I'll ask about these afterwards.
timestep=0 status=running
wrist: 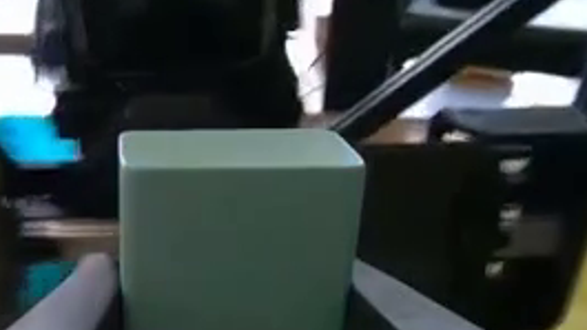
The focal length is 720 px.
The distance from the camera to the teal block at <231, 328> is 9 cm.
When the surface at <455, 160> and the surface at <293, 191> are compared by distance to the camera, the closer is the surface at <293, 191>.
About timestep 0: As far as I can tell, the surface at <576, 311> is 42 cm from the camera.
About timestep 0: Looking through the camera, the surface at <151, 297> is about 9 cm away.
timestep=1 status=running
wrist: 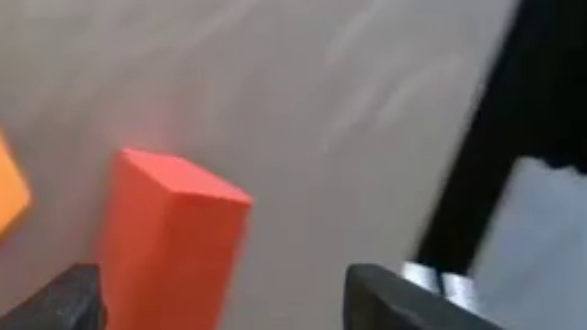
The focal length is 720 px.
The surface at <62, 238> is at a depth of 13 cm.
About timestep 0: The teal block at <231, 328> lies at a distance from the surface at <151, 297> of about 1 cm.
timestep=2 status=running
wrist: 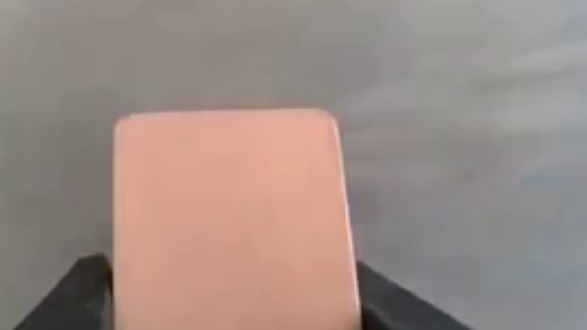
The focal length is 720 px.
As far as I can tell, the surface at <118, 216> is 9 cm from the camera.
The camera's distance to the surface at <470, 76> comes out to 12 cm.
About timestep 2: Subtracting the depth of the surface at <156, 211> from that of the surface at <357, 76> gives 3 cm.
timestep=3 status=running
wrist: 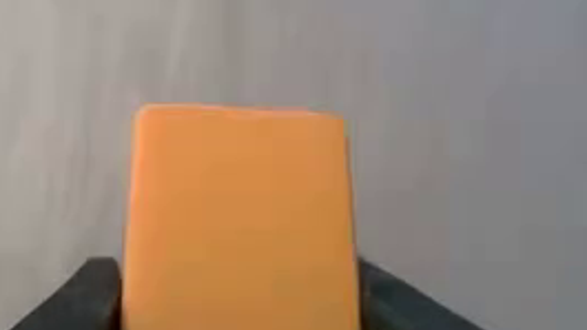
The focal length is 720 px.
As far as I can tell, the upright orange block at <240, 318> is 8 cm from the camera.
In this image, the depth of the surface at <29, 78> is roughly 18 cm.
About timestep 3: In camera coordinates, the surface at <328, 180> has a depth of 9 cm.
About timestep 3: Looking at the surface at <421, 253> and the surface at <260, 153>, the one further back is the surface at <421, 253>.
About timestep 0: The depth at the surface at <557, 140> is 15 cm.
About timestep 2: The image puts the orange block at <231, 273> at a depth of 9 cm.
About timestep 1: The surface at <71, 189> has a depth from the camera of 13 cm.
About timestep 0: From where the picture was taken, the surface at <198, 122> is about 16 cm away.
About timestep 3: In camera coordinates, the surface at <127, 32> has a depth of 18 cm.
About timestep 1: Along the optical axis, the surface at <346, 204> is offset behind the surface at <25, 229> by 3 cm.
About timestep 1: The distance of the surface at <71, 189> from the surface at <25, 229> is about 1 cm.
